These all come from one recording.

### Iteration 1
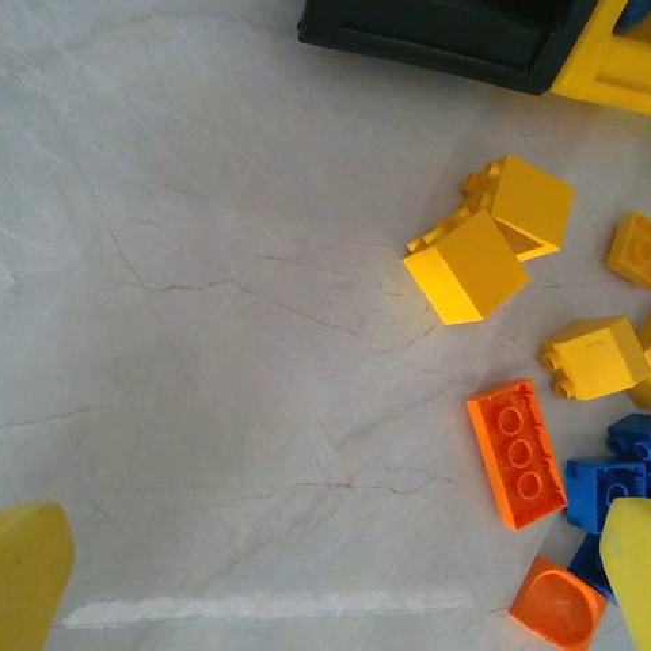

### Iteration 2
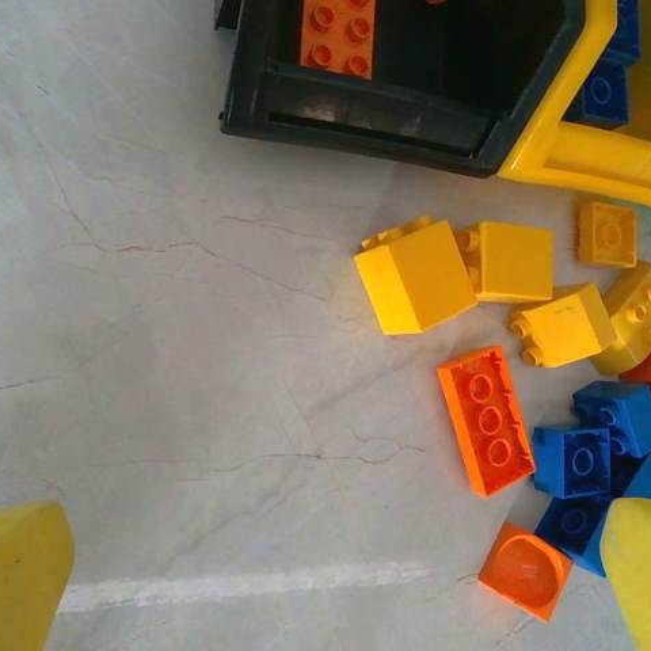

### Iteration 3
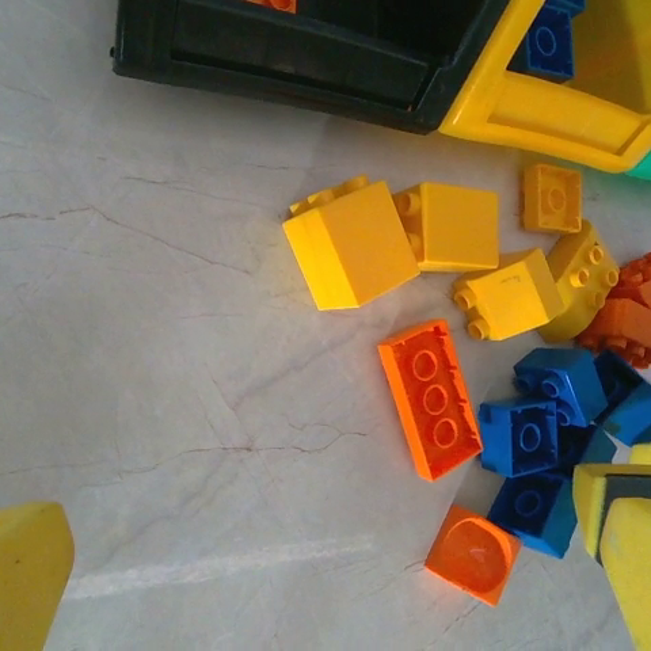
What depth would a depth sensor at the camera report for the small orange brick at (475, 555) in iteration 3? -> 240 mm.
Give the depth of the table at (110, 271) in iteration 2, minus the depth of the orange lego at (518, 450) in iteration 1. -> -52 mm.
